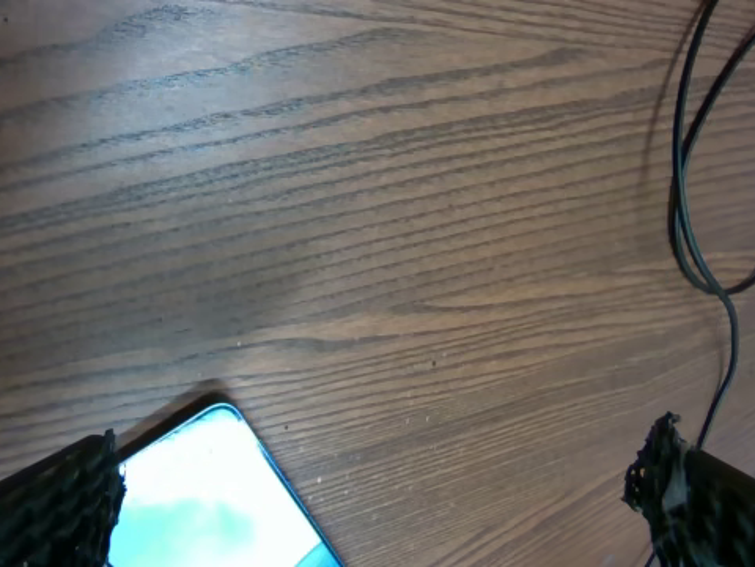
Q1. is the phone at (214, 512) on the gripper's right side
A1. no

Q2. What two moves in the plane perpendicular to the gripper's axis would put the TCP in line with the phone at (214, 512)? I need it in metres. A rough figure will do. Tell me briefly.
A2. Shift 0.06 m left and 0.11 m down.

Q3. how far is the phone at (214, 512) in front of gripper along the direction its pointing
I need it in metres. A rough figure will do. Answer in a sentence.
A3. Depth-wise, along the approach, the phone at (214, 512) lies in front of the fingers by 0.08 m.

